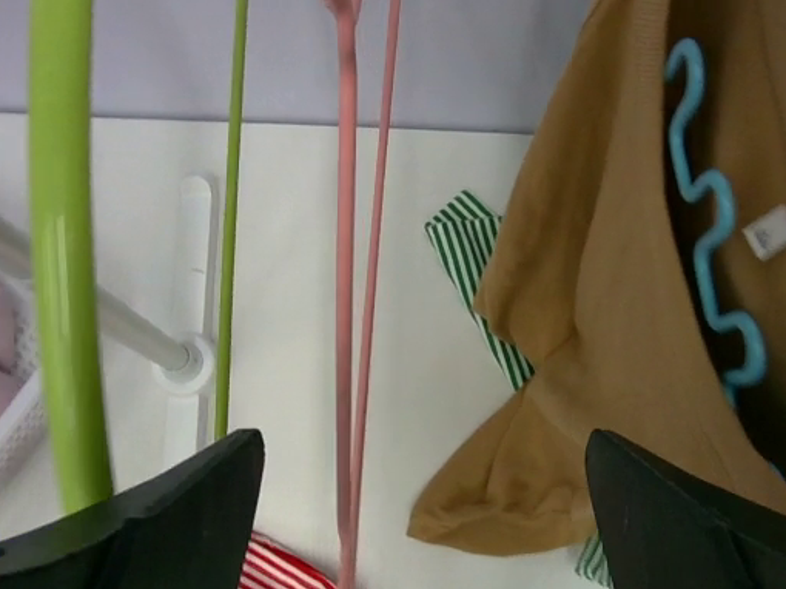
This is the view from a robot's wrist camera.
### Would the white perforated basket at pixel (x=14, y=435) be on the right or left hand side of a person facing the camera head-on?
right

### Viewed in portrait after an anticlockwise quarter-turn, does the brown garment at pixel (x=586, y=281) lie toward the top or bottom?
top

